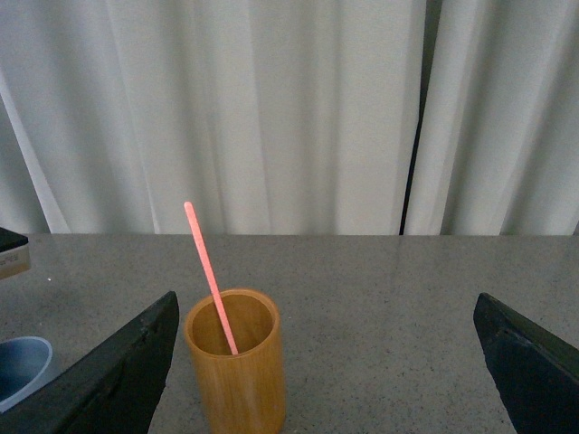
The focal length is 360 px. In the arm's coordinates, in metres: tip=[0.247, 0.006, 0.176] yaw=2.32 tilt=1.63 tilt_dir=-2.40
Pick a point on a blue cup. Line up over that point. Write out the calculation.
Blue cup: at (18, 365)
Spot straight below the gripper: below the image
Gap right in the image ≈ -0.250 m
Gap up in the image ≈ 0.142 m
Image right, in the arm's axes = (cos(yaw), sin(yaw)) = (cos(2.32), sin(2.32)) = (-0.681, 0.732)
Image up, in the arm's axes = (-sin(yaw), cos(yaw)) = (-0.732, -0.681)
Move = gap right × image right + gap up × image up = -0.250 × (-0.681, 0.732) + 0.142 × (-0.732, -0.681) = (0.066, -0.280) m
Target = tip + move = (0.247, 0.006) + (0.066, -0.280) = (0.313, -0.274) m
Length of the move = √(0.066² + (-0.280)²) = 0.288 m
Lined up before moving (within 0.02 m)? 0.288 ≥ 0.02, so no
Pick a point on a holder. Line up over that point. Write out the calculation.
Holder: at (240, 389)
Spot straight below the gripper: below the image
Gap right in the image ≈ -0.051 m
Gap up in the image ≈ 0.106 m
Image right, in the arm's axes = (cos(yaw), sin(yaw)) = (cos(2.32), sin(2.32)) = (-0.681, 0.732)
Image up, in the arm's axes = (-sin(yaw), cos(yaw)) = (-0.732, -0.681)
Move = gap right × image right + gap up × image up = -0.051 × (-0.681, 0.732) + 0.106 × (-0.732, -0.681) = (-0.043, -0.110) m
Target = tip + move = (0.247, 0.006) + (-0.043, -0.110) = (0.204, -0.104) m
Length of the move = √((-0.043)² + (-0.110)²) = 0.118 m
Lined up before moving (within 0.02 m)? 0.118 ≥ 0.02, so no
